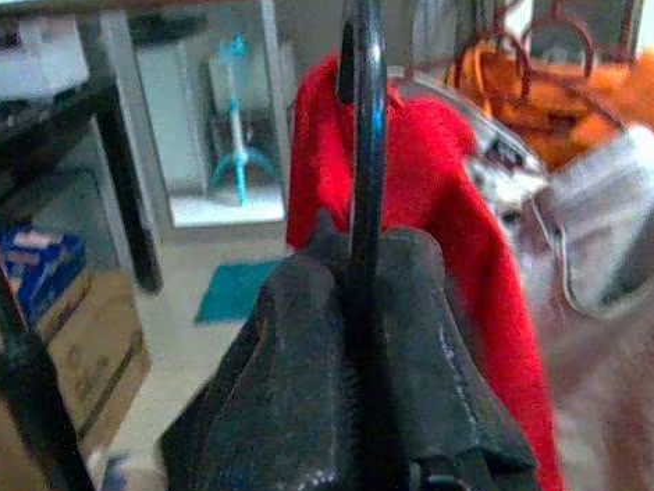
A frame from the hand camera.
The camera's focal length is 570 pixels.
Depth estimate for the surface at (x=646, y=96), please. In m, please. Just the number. 0.410
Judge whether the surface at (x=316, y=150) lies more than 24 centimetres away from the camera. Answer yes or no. Yes.
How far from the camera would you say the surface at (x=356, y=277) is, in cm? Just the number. 7.9
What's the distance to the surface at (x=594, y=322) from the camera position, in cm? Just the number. 38.2
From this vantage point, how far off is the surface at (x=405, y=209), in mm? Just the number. 275
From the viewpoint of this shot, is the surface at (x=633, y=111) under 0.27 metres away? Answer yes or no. No.
